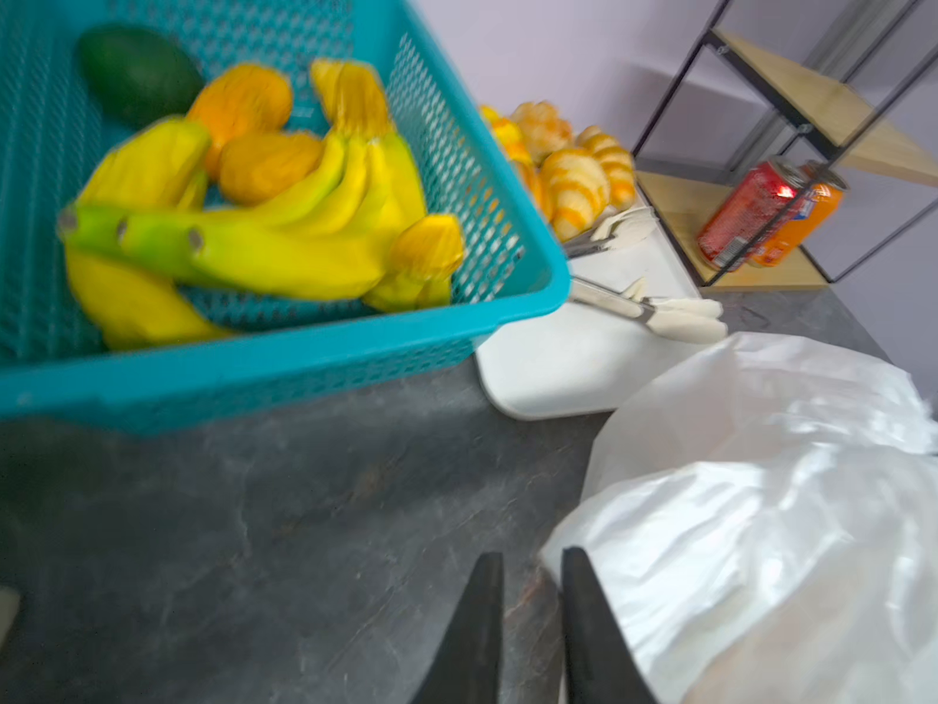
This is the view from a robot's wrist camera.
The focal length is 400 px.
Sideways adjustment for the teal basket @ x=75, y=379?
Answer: 0.135 metres to the left
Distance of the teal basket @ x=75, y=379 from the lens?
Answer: About 0.120 metres
